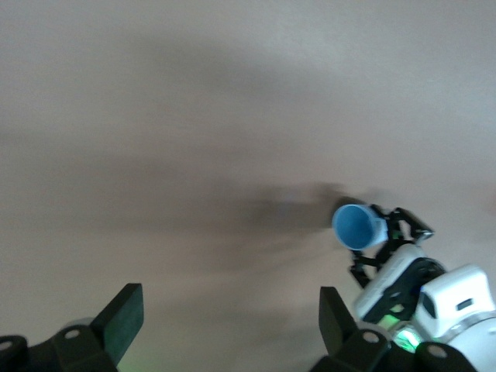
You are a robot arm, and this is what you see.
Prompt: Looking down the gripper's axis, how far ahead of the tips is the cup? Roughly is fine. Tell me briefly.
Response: 357 mm ahead.

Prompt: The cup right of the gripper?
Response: yes

